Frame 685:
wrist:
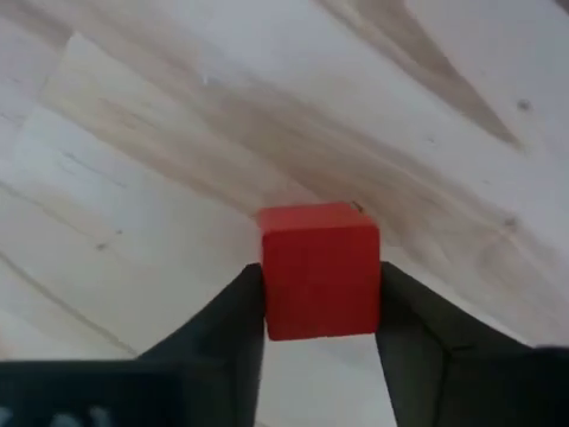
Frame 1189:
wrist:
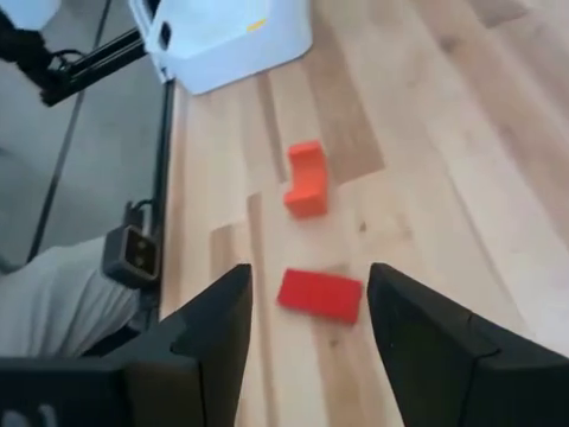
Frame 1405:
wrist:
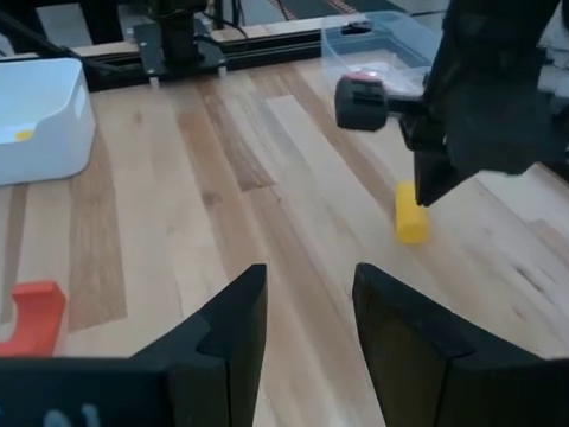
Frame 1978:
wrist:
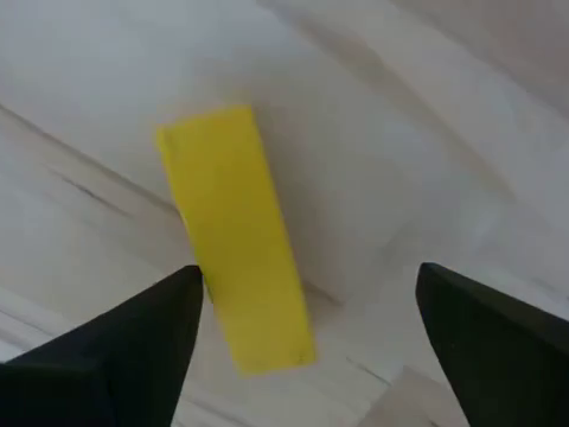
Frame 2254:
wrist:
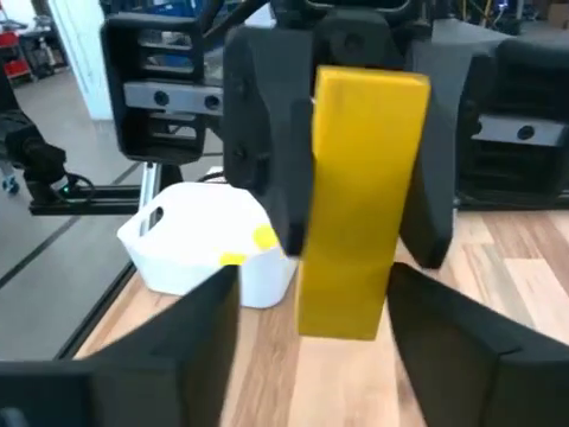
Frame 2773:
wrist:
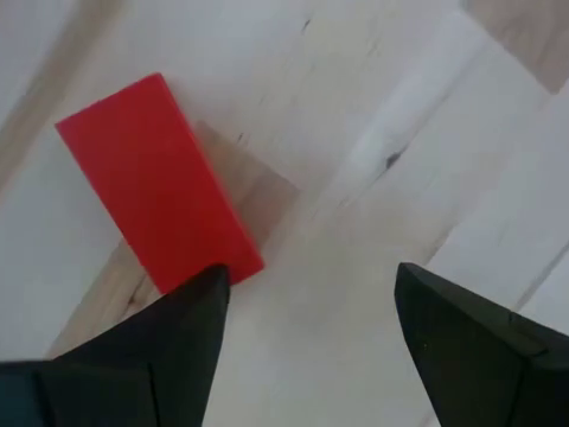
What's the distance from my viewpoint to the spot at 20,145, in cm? 9.6
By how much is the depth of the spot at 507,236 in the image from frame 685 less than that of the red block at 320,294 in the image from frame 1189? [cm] 15.4
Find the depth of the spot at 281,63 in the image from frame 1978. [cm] 10.7
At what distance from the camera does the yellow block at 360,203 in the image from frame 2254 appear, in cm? 9.5
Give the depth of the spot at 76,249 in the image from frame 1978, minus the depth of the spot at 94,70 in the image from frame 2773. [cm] 2.6
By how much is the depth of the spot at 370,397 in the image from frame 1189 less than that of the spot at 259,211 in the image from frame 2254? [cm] 25.2
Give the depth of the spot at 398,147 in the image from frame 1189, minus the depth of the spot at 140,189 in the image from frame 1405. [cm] -8.2
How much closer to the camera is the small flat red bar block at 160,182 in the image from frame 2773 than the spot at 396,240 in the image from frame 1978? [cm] 3.0
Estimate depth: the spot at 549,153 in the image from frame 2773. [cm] 11.8
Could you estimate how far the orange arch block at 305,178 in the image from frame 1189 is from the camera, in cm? 34.7
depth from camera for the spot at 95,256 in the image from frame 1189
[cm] 64.7
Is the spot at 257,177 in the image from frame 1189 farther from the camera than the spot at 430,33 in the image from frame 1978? yep
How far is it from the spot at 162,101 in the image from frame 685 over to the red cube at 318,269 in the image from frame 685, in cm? 6.7
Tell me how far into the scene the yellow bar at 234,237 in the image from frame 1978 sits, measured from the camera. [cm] 10.2
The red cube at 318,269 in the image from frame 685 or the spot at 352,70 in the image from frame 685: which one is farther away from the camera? spot at 352,70 in the image from frame 685
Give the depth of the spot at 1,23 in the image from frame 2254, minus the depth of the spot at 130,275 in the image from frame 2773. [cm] 462.8
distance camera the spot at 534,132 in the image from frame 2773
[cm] 11.6
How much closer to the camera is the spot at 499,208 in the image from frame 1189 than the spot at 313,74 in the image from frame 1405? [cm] 35.1
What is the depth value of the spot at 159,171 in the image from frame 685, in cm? 11.5
